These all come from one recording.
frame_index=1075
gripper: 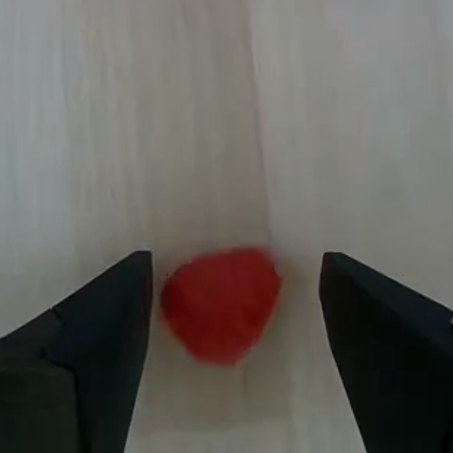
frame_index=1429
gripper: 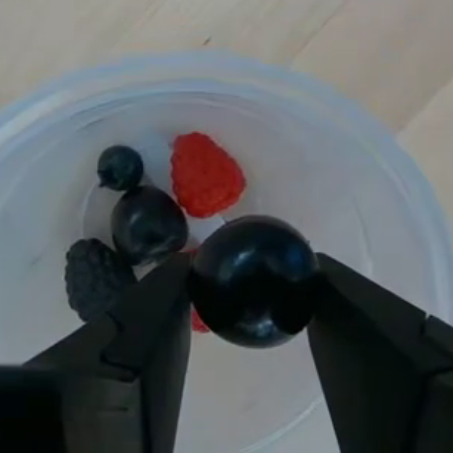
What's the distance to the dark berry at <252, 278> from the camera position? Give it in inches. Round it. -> 4
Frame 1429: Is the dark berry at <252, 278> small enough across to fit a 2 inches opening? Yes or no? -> Yes
